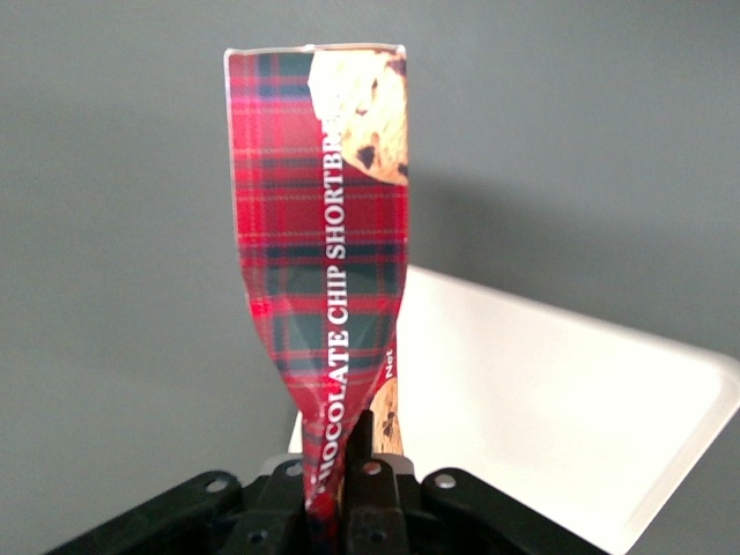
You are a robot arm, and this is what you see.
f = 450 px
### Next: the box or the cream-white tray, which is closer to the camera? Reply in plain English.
The box, I think.

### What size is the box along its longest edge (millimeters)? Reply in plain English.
Approximately 103 mm.

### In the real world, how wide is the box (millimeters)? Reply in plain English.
It's about 36 mm across.

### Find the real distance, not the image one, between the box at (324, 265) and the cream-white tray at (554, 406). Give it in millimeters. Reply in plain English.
roughly 386 mm

